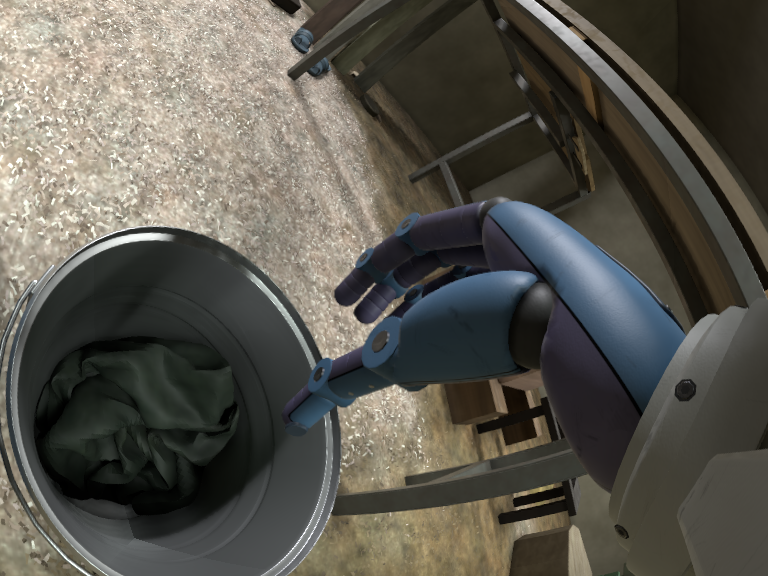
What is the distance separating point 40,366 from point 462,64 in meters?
2.941

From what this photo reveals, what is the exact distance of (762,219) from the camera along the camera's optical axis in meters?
2.008

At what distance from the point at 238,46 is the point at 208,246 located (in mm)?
1021

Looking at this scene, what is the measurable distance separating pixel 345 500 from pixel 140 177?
0.658 metres

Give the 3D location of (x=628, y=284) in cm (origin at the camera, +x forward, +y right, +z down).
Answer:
(7.2, 5.6, -0.1)

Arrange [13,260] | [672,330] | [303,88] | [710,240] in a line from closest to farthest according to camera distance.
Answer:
1. [672,330]
2. [13,260]
3. [710,240]
4. [303,88]

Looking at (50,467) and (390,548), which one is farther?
(390,548)

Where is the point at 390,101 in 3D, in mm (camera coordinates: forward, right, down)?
(2431, 47, -1342)

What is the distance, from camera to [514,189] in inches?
139.42

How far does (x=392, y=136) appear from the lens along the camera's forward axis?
6.612 ft

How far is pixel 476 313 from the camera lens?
0.294 ft

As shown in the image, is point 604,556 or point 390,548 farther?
point 604,556

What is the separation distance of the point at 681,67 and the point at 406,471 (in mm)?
4132

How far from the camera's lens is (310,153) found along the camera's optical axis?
107.1cm

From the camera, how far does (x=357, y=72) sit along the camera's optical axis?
201.8 centimetres

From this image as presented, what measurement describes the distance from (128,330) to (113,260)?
0.157 m

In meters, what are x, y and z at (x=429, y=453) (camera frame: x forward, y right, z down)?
(0.960, 0.127, 0.463)

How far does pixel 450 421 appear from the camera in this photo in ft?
3.796

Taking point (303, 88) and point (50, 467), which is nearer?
point (50, 467)

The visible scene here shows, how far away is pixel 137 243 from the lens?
9.22 inches

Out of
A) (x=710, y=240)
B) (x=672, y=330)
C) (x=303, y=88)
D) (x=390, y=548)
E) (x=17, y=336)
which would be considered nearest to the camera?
(x=672, y=330)

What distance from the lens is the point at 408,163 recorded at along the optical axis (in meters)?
2.053

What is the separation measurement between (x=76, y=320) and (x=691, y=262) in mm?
994
